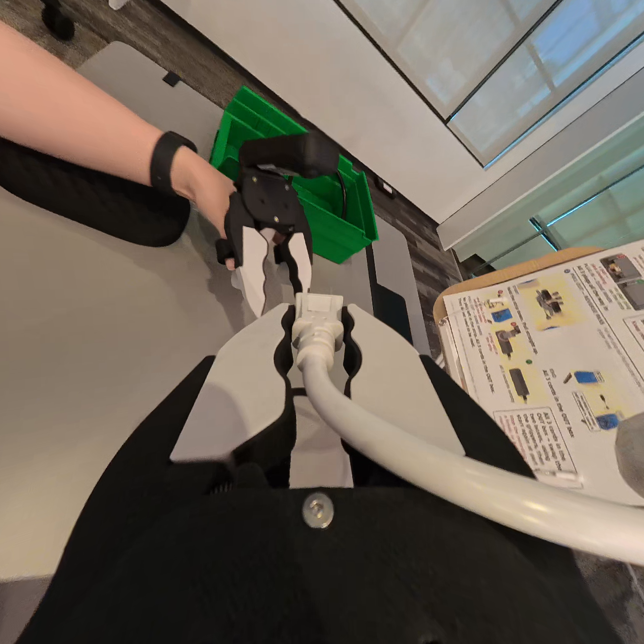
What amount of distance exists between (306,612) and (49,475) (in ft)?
0.95

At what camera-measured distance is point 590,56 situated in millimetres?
2197

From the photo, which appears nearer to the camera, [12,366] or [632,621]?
[12,366]

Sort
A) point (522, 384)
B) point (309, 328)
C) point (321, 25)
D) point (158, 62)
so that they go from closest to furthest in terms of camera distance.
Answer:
1. point (309, 328)
2. point (522, 384)
3. point (158, 62)
4. point (321, 25)

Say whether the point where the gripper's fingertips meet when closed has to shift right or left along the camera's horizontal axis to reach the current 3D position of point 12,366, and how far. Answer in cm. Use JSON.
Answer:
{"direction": "left", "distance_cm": 26.1}

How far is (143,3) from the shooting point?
183.6 cm

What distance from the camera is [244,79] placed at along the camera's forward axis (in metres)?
2.18

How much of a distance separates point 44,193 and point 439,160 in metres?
3.32

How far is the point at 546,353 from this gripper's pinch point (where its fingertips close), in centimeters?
35.0

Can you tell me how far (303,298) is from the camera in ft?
0.42

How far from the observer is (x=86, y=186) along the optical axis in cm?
31.2

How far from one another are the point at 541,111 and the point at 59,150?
366.1cm

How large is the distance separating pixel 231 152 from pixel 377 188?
2.74 metres

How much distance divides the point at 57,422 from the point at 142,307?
0.13 metres

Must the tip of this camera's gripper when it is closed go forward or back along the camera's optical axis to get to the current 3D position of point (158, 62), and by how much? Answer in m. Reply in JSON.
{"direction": "forward", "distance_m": 1.511}

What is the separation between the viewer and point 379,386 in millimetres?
82

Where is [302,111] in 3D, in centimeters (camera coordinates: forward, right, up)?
(242.2, -17.6, 188.4)

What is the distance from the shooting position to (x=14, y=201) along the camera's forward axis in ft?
0.92

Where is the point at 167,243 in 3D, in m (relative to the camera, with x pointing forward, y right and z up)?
(0.356, -0.204, 0.104)

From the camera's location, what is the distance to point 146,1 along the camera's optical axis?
186.2cm

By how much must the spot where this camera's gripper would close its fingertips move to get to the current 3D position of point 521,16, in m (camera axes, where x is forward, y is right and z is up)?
(1.861, 1.479, 2.261)

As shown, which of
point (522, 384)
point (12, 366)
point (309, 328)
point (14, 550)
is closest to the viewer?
point (309, 328)

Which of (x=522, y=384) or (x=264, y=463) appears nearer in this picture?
(x=264, y=463)

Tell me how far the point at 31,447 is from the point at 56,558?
8.4 cm

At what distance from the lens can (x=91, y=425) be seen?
0.794 ft

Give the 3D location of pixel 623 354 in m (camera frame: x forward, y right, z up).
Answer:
(0.301, 0.335, -0.036)

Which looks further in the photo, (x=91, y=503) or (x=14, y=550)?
(x=14, y=550)
